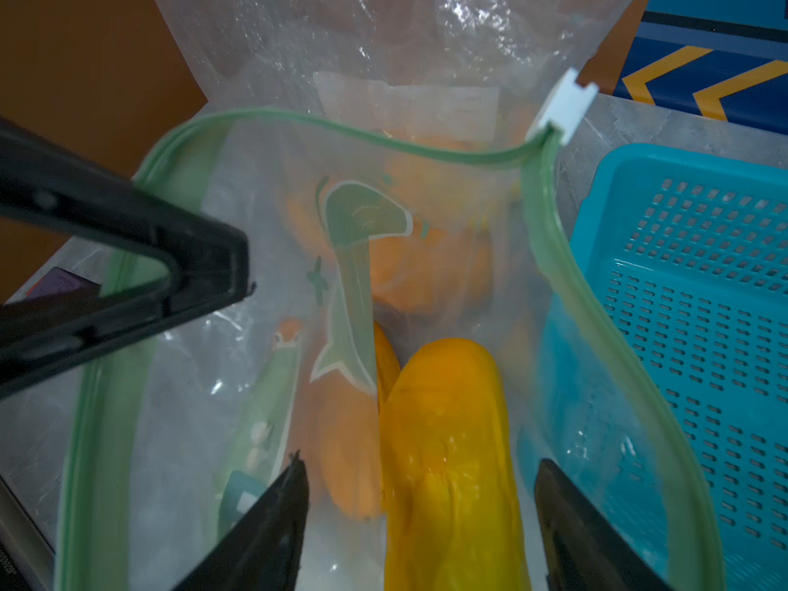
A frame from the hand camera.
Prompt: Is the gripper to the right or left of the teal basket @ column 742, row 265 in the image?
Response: left

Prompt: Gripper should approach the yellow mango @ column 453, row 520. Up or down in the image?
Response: down

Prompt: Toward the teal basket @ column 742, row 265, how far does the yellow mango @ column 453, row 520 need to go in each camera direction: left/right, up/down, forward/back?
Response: right: 268 millimetres; up: 87 millimetres; forward: 182 millimetres

